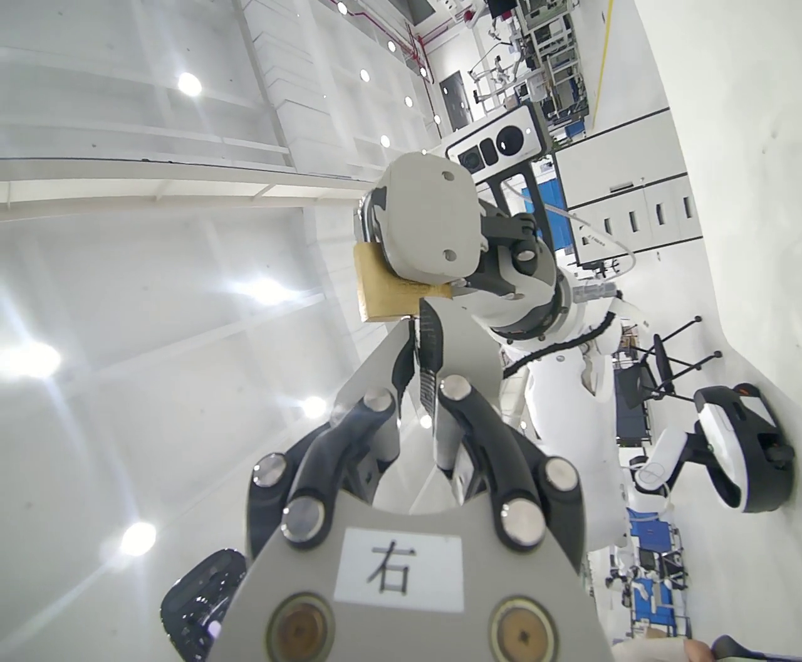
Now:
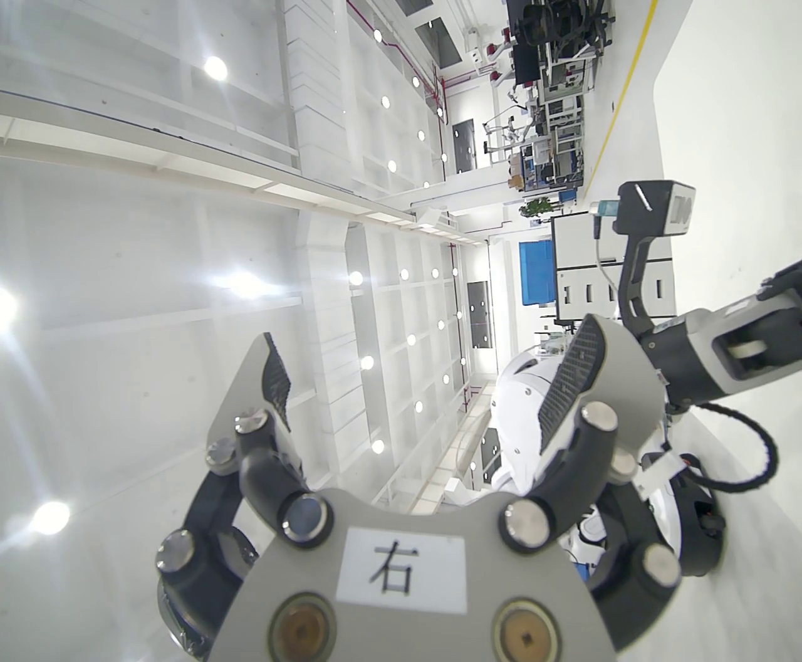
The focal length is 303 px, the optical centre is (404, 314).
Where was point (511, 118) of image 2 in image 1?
[497, 58]
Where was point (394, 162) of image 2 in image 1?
[386, 136]
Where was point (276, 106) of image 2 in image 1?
[257, 108]
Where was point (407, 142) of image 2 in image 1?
[396, 112]
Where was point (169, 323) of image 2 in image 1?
[202, 343]
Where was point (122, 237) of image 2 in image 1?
[140, 271]
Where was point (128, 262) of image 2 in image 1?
[151, 293]
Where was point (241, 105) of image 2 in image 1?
[222, 115]
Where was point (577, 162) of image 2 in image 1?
[578, 89]
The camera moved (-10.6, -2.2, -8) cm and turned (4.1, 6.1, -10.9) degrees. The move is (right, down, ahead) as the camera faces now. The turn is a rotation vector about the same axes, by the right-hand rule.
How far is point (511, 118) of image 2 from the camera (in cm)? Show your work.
Match in image 1: (497, 58)
Lens distortion: too large to triangulate
Depth by eye ≈ 542.3 cm
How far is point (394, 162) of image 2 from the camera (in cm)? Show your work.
Match in image 1: (386, 136)
Lens distortion: small
Without the rotation = (386, 136) rotated by (-4.1, -6.1, 10.9) degrees = (386, 160)
Parallax in x = 386 − 394 = -8 px, too small to triangulate
Depth by eye ≈ 511.8 cm
